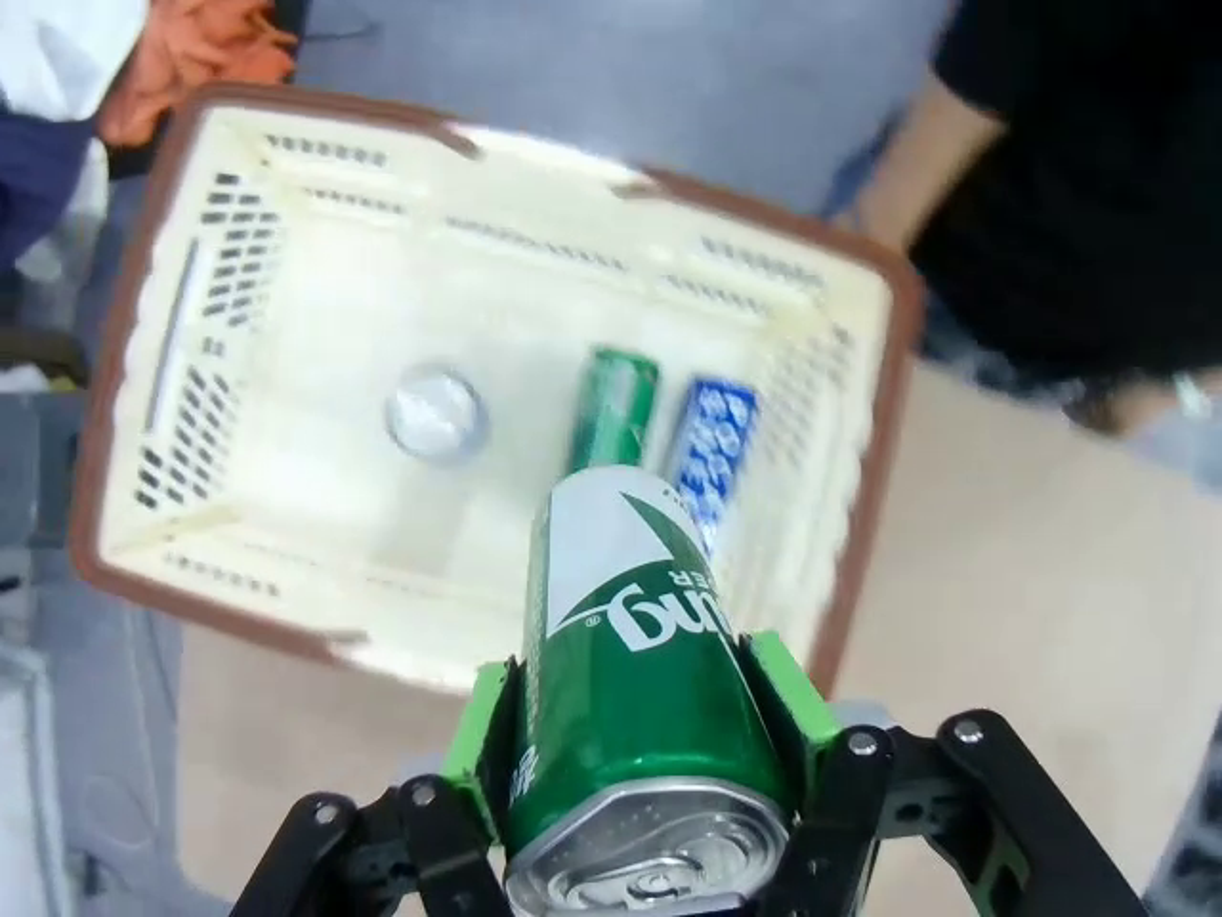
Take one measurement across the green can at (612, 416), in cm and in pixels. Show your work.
Actual span ≈ 4.9 cm
Edges: (576, 409), (648, 423)
Apparent span = sqrt((648 - 576)^2 + (423 - 409)^2) = 73 px
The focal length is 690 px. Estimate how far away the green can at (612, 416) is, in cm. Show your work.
Depth = focal length * actual span / apparent span = 690 * 4.9 / 73 = 46.3 cm
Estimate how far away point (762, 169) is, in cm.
125.3
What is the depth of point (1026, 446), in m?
0.569
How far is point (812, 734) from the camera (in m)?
0.106
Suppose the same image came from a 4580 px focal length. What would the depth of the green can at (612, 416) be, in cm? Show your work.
Depth = focal length * actual span / apparent span = 4580 * 4.9 / 73 = 307.4 cm
